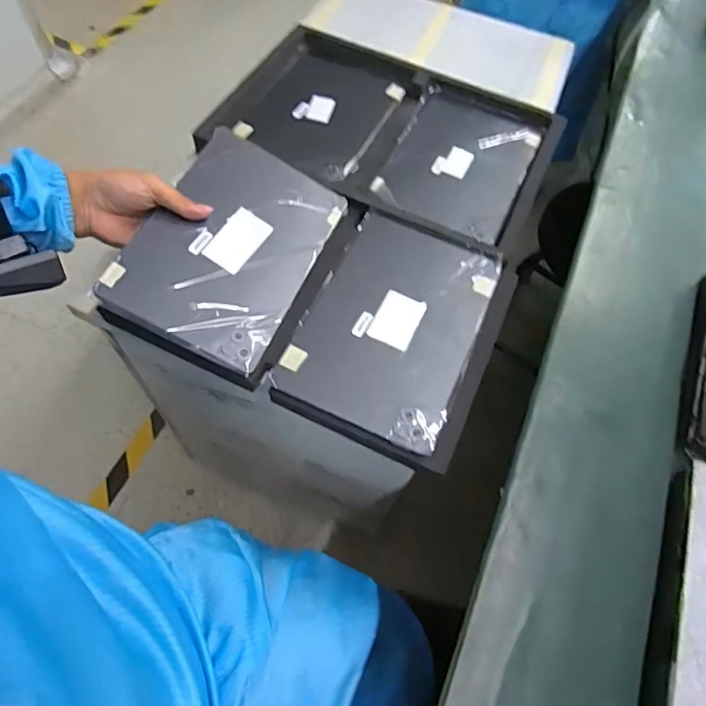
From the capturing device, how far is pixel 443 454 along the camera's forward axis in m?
0.471

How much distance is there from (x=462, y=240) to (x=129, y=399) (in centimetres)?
86.4

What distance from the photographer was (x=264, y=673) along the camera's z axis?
16.91 inches

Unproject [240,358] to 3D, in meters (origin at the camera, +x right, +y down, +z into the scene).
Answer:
(-0.109, 0.005, 0.491)

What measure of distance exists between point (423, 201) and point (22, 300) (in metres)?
0.967

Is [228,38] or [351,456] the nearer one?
[351,456]

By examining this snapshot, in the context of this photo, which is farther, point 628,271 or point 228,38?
point 228,38

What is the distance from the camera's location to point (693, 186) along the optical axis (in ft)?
1.743

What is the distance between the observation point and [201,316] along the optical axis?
0.492 m

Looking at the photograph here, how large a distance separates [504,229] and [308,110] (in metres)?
0.315

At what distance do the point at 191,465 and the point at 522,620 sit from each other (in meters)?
0.852

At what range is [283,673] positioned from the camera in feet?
1.436

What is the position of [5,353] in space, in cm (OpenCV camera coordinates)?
(-75.1, 0.1, 108.9)

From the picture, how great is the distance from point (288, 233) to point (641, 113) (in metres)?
0.429

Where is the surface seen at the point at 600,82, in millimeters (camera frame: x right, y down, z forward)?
(506, -551, 1030)

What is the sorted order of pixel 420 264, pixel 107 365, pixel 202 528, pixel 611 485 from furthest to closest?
pixel 107 365 → pixel 420 264 → pixel 202 528 → pixel 611 485

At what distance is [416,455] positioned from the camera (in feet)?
1.548

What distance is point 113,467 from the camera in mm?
1043

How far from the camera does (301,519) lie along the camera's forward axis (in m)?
0.982

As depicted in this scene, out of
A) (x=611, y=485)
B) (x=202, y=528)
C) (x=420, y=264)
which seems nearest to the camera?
(x=611, y=485)

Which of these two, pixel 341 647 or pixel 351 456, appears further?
pixel 351 456

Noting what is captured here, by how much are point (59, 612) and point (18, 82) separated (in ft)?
5.232

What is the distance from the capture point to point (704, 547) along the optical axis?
335mm
